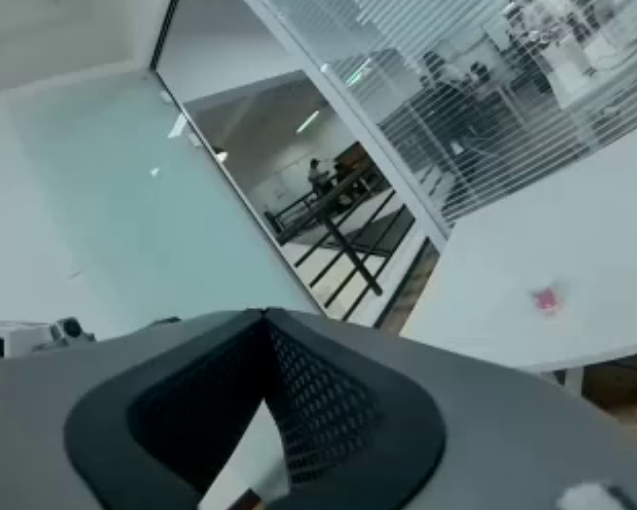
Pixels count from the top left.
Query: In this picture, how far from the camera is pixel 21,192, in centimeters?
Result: 100.3 cm.
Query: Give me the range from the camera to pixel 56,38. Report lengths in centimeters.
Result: Somewhere near 123.6 cm.
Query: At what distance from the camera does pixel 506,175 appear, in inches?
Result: About 33.7 in.
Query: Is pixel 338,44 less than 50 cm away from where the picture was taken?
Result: No.
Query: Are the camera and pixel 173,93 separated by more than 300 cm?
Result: No.
